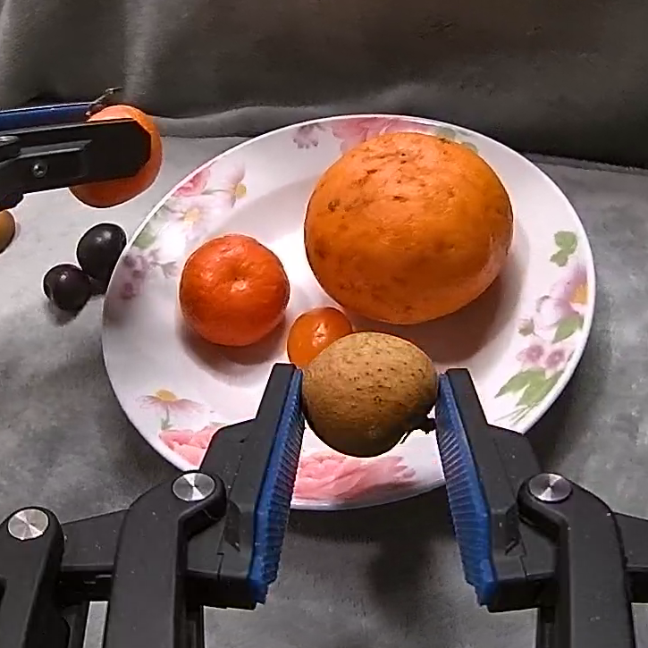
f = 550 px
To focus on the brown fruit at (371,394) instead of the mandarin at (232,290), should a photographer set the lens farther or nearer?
nearer
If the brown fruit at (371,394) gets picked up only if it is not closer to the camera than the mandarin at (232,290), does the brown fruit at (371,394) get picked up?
no
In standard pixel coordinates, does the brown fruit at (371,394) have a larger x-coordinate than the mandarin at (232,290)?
yes
